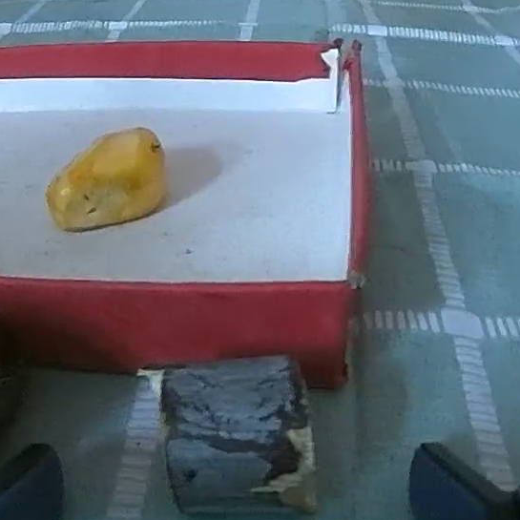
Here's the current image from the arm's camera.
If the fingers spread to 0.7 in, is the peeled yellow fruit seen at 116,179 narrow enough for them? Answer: No.
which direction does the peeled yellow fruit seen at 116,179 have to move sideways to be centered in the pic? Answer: Right.
